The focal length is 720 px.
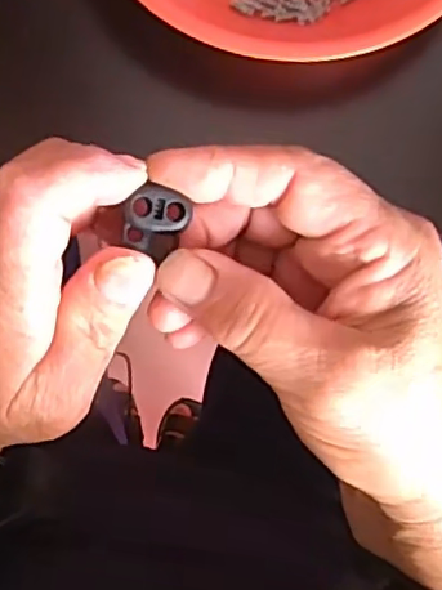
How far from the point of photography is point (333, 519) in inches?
11.08

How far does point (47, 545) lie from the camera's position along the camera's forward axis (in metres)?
0.28

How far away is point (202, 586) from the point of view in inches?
11.13

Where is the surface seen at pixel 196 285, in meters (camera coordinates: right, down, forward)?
(-0.008, -0.002, 0.213)

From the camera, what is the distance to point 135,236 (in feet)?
0.71

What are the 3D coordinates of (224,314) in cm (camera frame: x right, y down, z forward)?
(0.0, 0.6, 20.8)

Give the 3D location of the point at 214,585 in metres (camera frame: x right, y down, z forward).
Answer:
(-0.003, 0.116, 0.283)

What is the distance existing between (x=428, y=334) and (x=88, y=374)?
100 mm

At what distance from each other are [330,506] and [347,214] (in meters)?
0.13

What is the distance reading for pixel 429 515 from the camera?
0.23 m

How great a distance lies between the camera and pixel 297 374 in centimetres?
20.7

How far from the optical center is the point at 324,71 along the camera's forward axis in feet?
1.30

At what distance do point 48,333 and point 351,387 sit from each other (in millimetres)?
90

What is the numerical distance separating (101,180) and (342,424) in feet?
0.32

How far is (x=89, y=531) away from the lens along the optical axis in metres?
0.29

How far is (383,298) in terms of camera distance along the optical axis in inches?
8.46
